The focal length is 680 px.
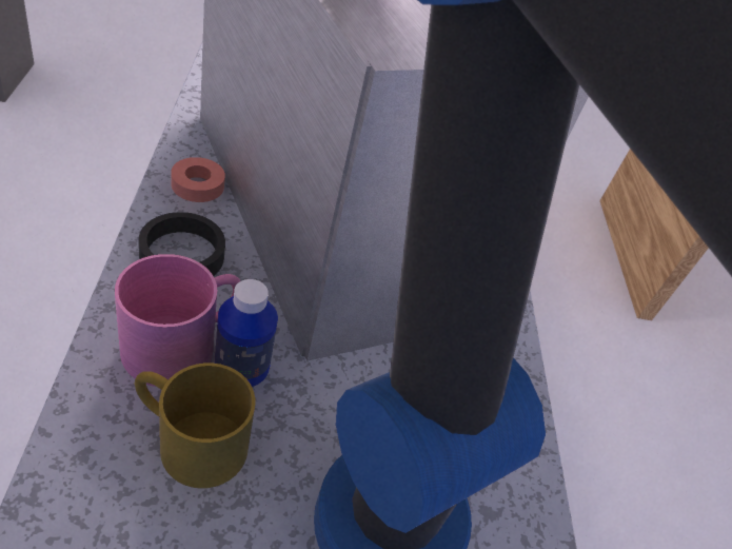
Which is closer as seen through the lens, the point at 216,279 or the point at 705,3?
the point at 705,3

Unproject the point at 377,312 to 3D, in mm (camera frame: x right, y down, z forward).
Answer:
(12, 39, 695)

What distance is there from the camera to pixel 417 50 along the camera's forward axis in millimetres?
509

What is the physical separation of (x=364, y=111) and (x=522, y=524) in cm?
40.4

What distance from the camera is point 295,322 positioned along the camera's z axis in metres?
0.713

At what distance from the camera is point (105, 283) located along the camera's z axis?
2.382ft

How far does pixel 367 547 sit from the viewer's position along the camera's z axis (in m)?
0.548

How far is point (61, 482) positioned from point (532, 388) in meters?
0.396

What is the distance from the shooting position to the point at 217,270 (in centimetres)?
76.6

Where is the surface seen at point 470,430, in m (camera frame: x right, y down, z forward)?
(0.068, 0.101, 0.438)

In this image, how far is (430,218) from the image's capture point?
0.365 meters

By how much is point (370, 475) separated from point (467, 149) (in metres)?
0.252

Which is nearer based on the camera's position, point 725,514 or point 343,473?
point 343,473

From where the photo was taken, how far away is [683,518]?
57.94 inches

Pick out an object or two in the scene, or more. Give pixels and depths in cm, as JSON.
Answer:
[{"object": "mug", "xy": [202, 415], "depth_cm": 63.6}, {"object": "bottle", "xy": [246, 331], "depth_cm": 61.4}]

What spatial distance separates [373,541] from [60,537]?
249mm

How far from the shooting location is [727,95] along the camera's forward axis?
20.8cm

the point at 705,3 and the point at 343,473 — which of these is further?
the point at 343,473
